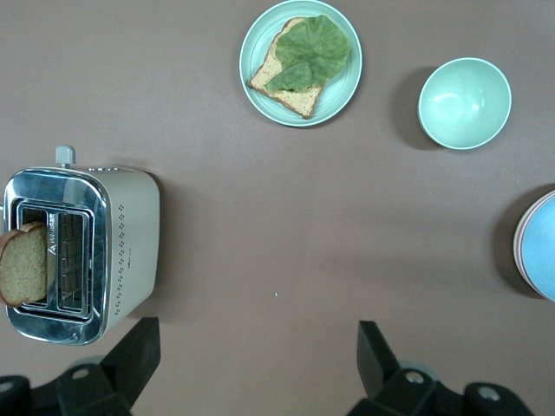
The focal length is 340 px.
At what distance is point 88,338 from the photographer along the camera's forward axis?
478mm

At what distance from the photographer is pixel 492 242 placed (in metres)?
0.575

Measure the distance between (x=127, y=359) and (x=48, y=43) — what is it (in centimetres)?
68.7

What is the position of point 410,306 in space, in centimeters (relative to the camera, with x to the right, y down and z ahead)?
(23.5, 17.1, 60.3)

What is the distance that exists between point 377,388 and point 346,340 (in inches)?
21.43

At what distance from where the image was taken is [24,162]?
0.625 metres

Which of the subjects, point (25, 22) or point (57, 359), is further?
point (57, 359)

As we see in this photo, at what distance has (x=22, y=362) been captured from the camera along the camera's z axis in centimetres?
68.3

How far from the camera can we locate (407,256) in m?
0.591

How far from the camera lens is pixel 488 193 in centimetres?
56.5

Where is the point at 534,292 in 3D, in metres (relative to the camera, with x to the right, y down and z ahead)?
(0.443, 0.141, 0.580)

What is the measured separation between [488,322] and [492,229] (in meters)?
0.170

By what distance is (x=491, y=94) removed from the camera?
515mm

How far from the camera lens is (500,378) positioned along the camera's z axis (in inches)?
23.85

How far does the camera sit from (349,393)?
2.083ft

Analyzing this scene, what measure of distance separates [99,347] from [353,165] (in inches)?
23.90

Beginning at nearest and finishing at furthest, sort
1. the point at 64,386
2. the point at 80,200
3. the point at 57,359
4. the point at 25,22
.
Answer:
the point at 64,386 < the point at 80,200 < the point at 25,22 < the point at 57,359

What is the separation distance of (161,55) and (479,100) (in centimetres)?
53.1

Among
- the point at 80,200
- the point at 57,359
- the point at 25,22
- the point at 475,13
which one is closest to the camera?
the point at 80,200

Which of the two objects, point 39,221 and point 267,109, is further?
point 267,109

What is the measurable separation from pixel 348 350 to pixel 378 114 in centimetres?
42.8

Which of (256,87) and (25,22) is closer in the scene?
(256,87)

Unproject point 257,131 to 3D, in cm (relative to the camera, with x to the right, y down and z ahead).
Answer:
(-4.0, -13.9, 58.3)
